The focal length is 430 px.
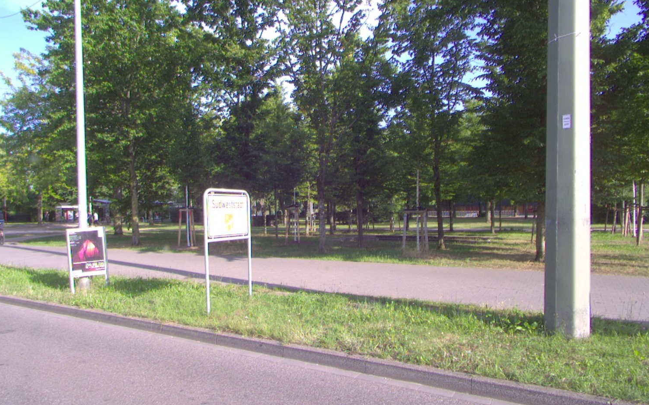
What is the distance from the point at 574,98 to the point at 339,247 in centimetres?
1136

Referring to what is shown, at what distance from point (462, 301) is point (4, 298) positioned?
8.31m

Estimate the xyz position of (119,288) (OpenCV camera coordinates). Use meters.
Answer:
(-3.90, 1.56, 7.83)

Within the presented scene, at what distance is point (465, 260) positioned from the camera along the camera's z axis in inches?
436

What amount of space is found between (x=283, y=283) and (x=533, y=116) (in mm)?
6868

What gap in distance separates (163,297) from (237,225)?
1.87 metres

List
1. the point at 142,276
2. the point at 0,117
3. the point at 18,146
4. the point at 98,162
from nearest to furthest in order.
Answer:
the point at 142,276 → the point at 98,162 → the point at 18,146 → the point at 0,117

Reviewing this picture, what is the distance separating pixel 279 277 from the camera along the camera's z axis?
8869 mm

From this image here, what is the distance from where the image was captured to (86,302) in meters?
6.76

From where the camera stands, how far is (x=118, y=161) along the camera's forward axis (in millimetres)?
20130

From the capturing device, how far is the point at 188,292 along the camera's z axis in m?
7.23

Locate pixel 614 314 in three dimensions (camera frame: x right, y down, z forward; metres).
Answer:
(3.71, 1.39, 5.67)

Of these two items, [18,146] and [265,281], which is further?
[18,146]

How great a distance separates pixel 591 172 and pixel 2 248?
20.2 m

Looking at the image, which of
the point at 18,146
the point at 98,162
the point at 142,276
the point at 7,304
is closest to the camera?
the point at 7,304

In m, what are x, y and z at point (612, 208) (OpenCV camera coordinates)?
(6.15, 0.14, 9.57)

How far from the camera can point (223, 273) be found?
9.52 m

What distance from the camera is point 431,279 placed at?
8346mm

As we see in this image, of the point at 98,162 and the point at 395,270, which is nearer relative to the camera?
the point at 395,270

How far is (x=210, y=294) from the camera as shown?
7093 mm

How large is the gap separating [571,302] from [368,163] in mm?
11287

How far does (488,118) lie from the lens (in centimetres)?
1009

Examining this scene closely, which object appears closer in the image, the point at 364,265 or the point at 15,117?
the point at 364,265
